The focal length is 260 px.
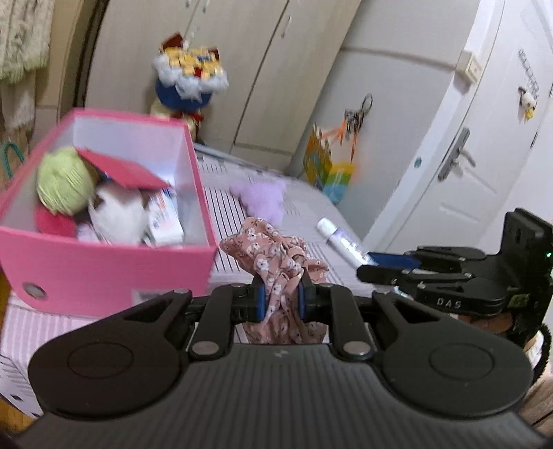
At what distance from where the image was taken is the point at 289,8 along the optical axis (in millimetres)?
841

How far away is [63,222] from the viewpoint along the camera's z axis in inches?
8.58

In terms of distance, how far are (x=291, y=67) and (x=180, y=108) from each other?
0.569 meters

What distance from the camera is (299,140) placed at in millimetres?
1303

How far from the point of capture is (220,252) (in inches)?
13.96

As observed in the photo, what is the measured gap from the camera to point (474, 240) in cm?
118.9

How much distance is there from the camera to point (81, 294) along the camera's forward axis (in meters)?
0.166

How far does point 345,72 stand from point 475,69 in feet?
2.164

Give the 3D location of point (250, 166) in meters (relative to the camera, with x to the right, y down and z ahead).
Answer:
(-0.074, -0.120, 0.649)

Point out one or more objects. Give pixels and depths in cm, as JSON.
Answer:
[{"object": "door", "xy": [462, 161], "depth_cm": 79.4}, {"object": "white plush", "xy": [118, 214], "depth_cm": 24.6}, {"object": "pink floral scrunchie", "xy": [276, 255], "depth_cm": 13.7}, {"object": "green yarn ball", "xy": [64, 179], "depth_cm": 20.0}, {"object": "pink box", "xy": [103, 273], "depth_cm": 16.2}]

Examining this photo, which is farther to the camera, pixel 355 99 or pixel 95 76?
pixel 355 99

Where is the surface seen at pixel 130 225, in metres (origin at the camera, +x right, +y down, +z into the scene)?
(-0.168, 0.014, 0.257)

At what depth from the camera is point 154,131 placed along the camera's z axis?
369mm

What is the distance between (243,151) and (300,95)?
0.389 metres

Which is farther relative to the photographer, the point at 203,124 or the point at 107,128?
the point at 203,124

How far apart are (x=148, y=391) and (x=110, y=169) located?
27.4cm

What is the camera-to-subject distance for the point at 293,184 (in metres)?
0.656

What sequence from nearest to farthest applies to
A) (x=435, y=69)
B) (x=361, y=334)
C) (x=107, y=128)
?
(x=361, y=334) < (x=107, y=128) < (x=435, y=69)
